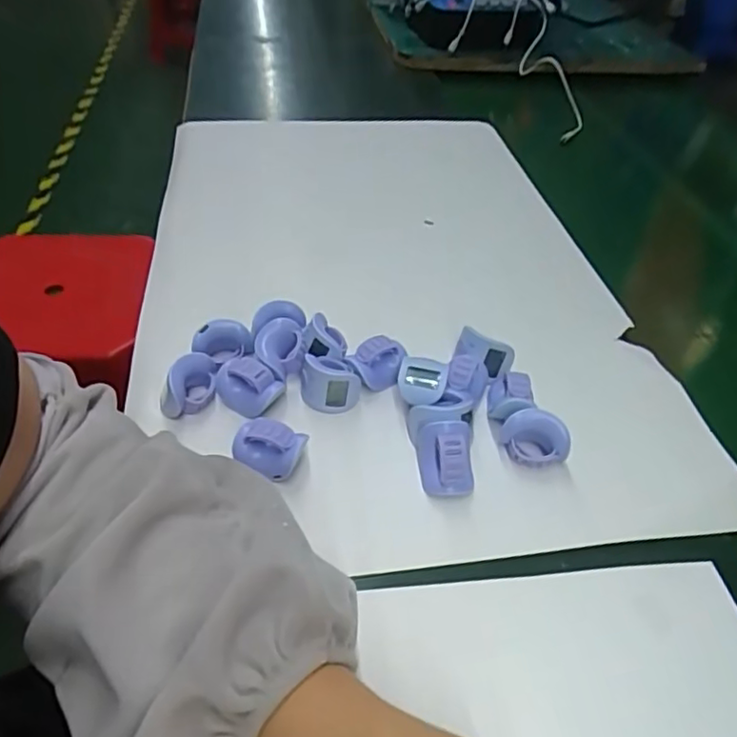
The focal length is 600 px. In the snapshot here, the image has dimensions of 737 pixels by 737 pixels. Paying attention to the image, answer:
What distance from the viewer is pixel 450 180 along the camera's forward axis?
844mm

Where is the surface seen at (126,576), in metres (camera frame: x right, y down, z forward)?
(-0.094, 0.081, 0.234)

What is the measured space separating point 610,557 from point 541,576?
1.58 inches

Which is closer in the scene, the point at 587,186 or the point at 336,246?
the point at 336,246

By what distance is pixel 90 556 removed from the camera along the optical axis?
23.8cm

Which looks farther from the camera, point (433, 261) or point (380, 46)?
point (433, 261)

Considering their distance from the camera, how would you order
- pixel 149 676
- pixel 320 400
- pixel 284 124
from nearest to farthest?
pixel 149 676 → pixel 320 400 → pixel 284 124

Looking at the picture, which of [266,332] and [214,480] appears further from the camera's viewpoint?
[266,332]

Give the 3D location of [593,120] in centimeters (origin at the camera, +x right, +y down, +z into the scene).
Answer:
(35.6, -39.2, 95.2)

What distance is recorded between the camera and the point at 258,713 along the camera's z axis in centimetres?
20.7

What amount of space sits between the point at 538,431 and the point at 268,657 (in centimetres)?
20.7

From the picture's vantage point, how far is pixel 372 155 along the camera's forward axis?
2.580 feet

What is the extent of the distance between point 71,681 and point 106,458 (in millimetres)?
91

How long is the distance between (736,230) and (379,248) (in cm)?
101.6

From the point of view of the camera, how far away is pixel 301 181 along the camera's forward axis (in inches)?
33.26

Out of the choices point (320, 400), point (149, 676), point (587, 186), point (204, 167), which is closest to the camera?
point (149, 676)

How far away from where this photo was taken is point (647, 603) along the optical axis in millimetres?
304

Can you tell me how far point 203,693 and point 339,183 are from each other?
2.455 ft

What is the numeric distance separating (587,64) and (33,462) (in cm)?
86.2

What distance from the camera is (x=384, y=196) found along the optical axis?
88.4cm

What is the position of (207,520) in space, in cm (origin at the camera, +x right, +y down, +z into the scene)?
(-7.1, 6.7, 26.4)

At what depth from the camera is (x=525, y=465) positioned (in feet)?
1.19

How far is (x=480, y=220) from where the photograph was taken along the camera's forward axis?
3.045 feet
